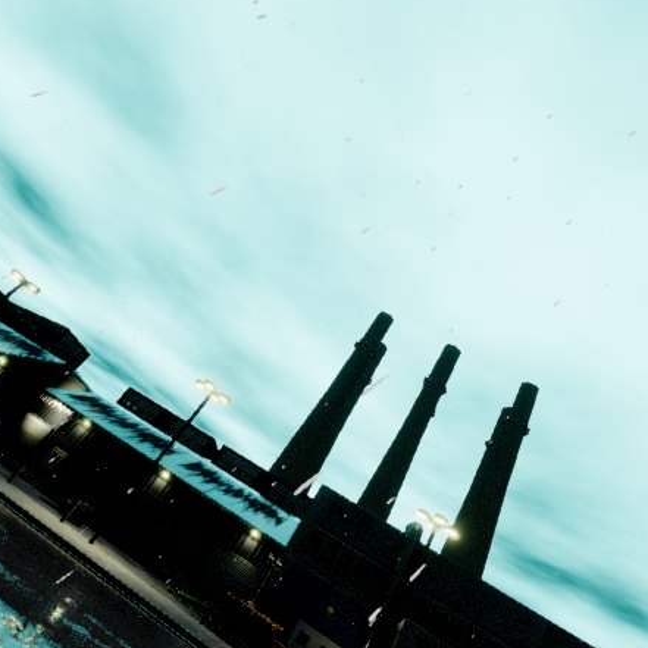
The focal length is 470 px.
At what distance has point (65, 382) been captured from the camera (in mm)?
43639

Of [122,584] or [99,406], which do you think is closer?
[122,584]

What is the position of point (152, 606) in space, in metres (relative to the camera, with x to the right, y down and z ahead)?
(-6.78, 11.40, 20.67)

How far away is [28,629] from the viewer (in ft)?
34.9

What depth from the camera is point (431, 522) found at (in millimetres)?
26746

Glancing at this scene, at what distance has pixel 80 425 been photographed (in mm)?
45890

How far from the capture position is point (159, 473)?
142 ft

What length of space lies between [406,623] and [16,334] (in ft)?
128

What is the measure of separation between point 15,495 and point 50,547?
6380 millimetres

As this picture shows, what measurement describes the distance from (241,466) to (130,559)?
14.4 meters

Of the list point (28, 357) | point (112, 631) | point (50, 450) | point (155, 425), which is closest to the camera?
point (112, 631)

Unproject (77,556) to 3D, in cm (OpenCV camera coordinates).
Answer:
(-1026, 977, 2176)

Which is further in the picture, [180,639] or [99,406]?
[99,406]

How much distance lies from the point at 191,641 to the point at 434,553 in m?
18.1

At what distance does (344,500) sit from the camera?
114ft

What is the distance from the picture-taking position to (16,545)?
17.0 metres

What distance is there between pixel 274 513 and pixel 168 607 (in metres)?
17.4

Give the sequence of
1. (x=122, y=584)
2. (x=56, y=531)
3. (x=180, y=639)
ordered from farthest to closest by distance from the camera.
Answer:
(x=56, y=531) > (x=122, y=584) > (x=180, y=639)

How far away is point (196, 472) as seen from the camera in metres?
40.1

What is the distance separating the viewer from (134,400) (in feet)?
166

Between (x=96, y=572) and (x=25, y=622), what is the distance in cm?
1142

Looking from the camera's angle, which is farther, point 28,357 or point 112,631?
point 28,357

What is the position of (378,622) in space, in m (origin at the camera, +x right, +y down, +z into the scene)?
(3.59, 18.07, 29.65)
